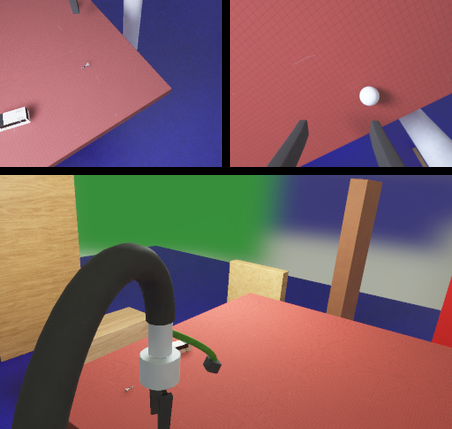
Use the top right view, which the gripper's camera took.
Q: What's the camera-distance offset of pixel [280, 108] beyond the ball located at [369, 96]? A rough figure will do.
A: 0.04 m
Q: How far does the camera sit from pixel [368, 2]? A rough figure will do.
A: 0.15 m
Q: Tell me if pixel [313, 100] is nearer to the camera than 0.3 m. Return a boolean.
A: true
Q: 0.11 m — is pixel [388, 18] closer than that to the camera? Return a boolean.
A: false
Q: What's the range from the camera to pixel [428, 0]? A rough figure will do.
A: 0.14 m
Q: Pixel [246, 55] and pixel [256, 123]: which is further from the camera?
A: pixel [256, 123]
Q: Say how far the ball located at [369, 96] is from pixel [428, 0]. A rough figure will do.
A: 0.13 m
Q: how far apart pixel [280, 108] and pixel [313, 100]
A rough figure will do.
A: 0.05 m
